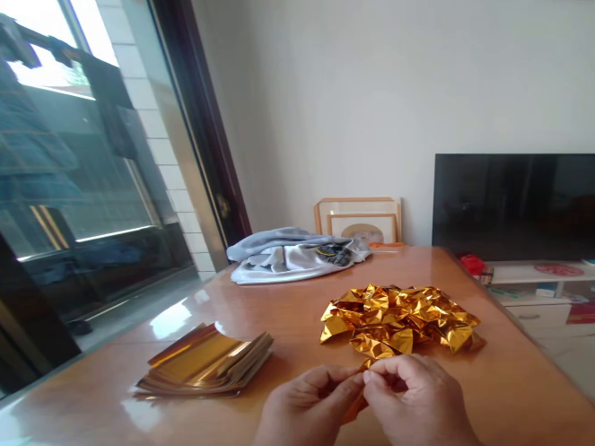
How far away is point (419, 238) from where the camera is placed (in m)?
1.46

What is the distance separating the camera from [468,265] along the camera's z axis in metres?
1.28

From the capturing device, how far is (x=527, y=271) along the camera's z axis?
1.22 metres

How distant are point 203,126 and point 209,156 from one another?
0.498ft

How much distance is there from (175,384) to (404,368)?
0.36 meters

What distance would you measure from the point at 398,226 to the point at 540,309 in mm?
1001

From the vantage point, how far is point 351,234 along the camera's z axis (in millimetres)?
1704

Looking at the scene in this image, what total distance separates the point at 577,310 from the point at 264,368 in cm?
171.4

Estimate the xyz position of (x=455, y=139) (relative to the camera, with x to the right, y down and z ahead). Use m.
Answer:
(0.703, -0.518, 1.243)

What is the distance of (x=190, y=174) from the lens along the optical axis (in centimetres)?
154.2

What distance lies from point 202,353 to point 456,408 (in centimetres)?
42.5

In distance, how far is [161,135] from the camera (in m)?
1.57

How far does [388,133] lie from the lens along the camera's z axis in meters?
1.40

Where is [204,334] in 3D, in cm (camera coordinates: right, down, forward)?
(-15.4, 25.7, 54.4)

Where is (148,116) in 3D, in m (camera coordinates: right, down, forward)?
(-0.543, -0.547, 1.558)

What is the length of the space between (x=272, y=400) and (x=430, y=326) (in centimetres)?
32.5

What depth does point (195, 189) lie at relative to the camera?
1559 mm

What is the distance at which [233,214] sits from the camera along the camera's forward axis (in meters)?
1.61
